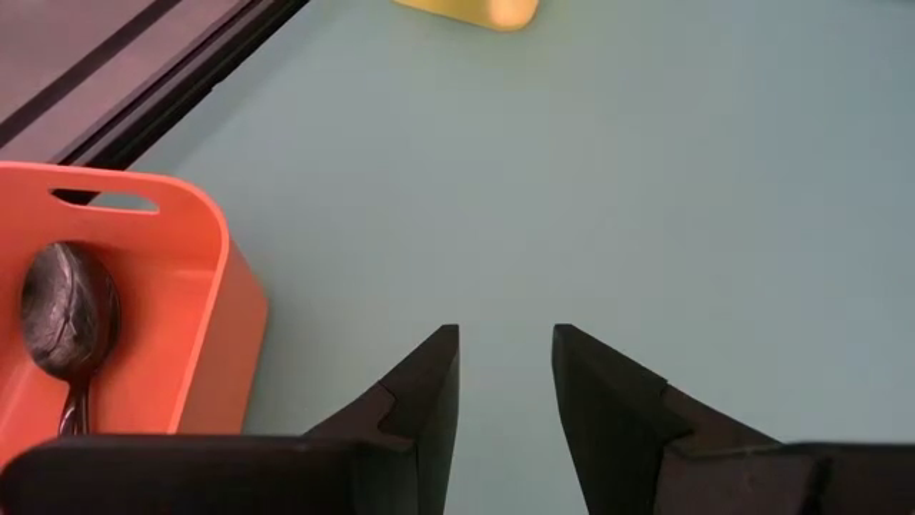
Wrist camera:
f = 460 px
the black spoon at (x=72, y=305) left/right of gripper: left
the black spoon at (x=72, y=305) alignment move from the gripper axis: 19.6 centimetres to the left / 3.9 centimetres down
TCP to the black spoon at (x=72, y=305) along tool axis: 10.0 centimetres
